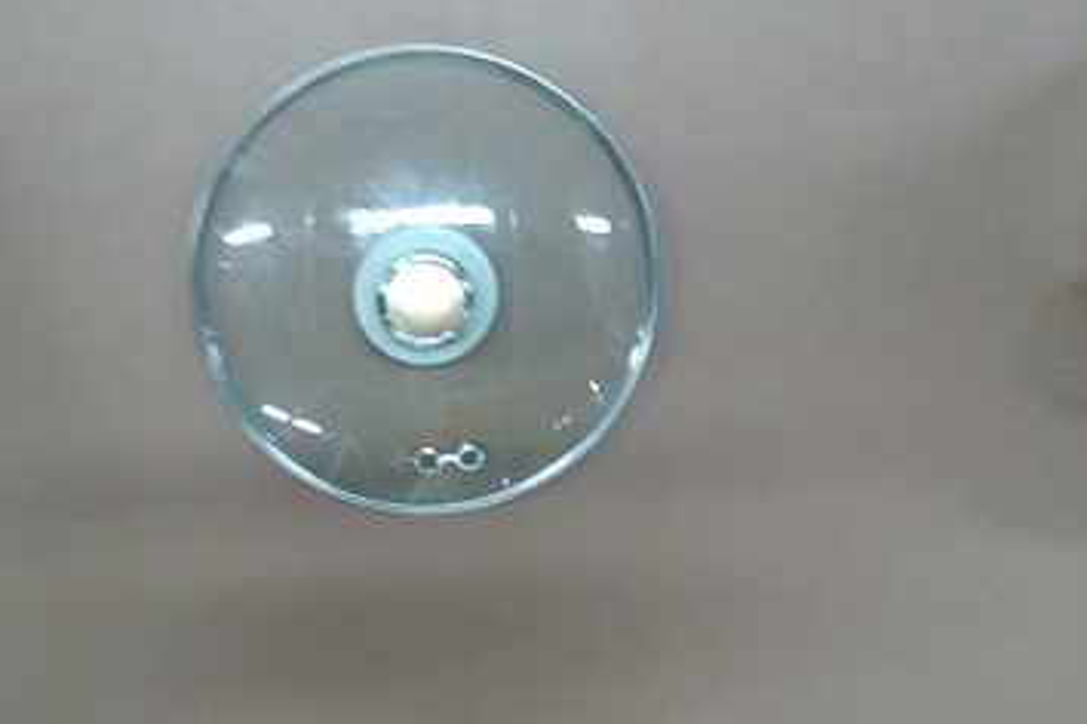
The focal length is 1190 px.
To fit around the lid at pixel (422,237), the fingers should spread twenty-four centimetres.
